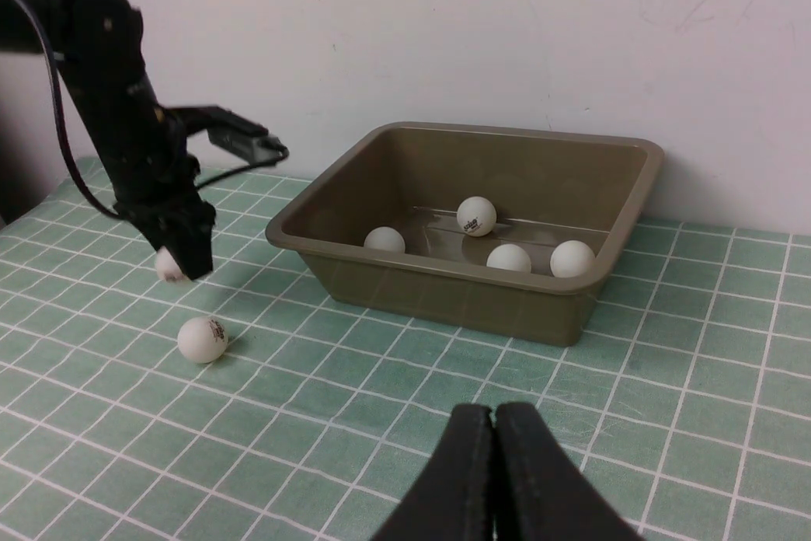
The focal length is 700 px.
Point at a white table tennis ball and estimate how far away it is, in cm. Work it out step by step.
Position in the image: (477, 211)
Edge pixels: (457, 216), (496, 216)
Size in the image = 496 - 457 = 39 px
Actual size ~ 4.0 cm
Distance from the camera = focal length * actual size / size in the image = 700 * 4.0 / 39 = 71.8 cm
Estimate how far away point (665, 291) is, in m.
0.622
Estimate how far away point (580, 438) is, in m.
0.506
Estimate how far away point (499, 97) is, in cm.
71.2
